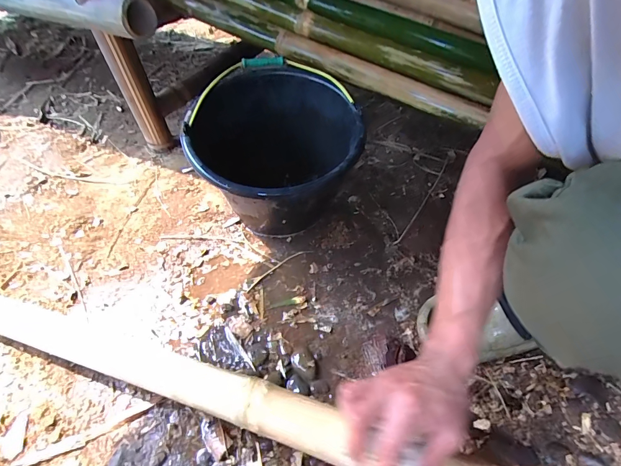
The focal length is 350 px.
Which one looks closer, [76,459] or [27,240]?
[76,459]

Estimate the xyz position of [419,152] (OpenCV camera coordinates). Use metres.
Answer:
(0.250, -0.185, 0.806)

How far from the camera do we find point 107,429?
17.88 inches

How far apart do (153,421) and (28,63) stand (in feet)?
4.223

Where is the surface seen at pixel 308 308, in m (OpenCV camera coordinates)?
(-0.002, 0.121, 0.562)

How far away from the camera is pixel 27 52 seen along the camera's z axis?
1179mm

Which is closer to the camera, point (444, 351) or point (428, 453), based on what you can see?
point (428, 453)

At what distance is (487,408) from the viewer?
45.3cm

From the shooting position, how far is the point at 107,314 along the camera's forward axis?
1.845 ft

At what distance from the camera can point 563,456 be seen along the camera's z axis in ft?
1.354

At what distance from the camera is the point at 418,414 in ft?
1.020

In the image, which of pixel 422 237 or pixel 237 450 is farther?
pixel 422 237

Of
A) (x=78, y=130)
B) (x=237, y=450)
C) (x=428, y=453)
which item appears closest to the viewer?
(x=428, y=453)

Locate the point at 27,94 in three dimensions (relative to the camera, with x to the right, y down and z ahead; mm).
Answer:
(-835, -410, 1037)

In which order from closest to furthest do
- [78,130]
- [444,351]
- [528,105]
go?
[528,105] < [444,351] < [78,130]

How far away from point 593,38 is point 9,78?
1.462 m

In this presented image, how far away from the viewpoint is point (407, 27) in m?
0.603

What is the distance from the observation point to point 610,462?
404mm

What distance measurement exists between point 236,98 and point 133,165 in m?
0.340

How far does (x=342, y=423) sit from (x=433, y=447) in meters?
0.090

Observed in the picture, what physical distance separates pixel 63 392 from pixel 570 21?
2.194ft

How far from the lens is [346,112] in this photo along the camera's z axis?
0.600 meters

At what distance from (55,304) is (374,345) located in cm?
51.8
